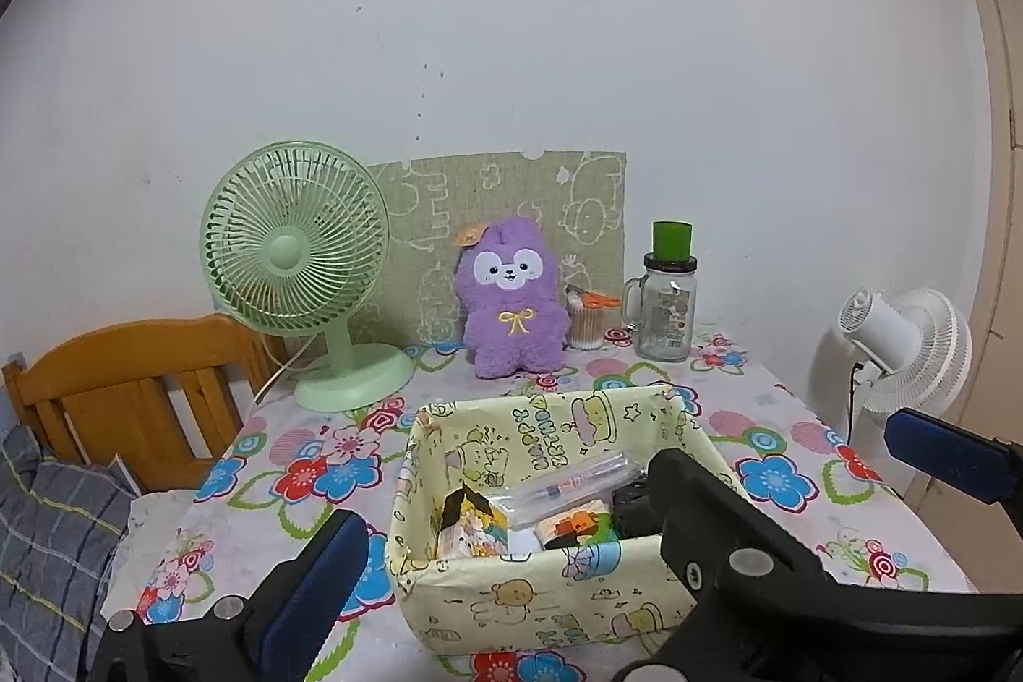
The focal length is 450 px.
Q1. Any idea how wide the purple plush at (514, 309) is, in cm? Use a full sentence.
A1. In reality, the purple plush at (514, 309) is 13.6 cm wide.

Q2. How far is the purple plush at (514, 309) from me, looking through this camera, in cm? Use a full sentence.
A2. From the lens, the purple plush at (514, 309) is about 54.9 cm away.

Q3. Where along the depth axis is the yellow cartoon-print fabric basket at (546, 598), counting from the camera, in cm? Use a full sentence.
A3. The yellow cartoon-print fabric basket at (546, 598) is at a depth of 20.6 cm.

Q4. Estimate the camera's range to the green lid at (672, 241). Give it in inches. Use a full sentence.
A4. From the viewpoint of this photo, the green lid at (672, 241) is 20.9 in away.

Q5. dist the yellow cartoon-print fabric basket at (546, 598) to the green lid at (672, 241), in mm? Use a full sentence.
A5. The yellow cartoon-print fabric basket at (546, 598) and the green lid at (672, 241) are 463 mm apart.

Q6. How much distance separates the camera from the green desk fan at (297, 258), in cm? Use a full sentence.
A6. From the viewpoint of this photo, the green desk fan at (297, 258) is 37.4 cm away.

